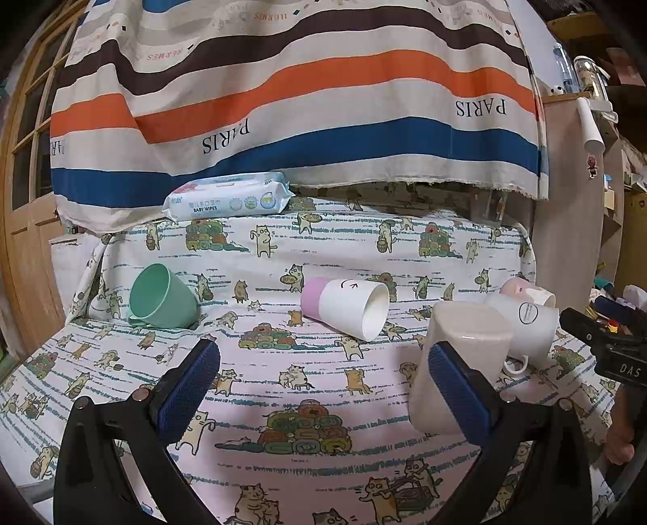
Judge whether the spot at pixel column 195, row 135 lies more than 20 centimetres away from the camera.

yes

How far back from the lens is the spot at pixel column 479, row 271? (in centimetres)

The camera is 45.9 centimetres from the spot at pixel column 479, row 271.

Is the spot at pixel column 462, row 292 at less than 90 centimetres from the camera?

yes

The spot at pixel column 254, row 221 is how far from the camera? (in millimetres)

Looks like 374 millimetres.

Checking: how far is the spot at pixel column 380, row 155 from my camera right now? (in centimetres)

I'd estimate 39.5 centimetres.

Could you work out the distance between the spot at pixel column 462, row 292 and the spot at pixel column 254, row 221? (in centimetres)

~42.9 centimetres

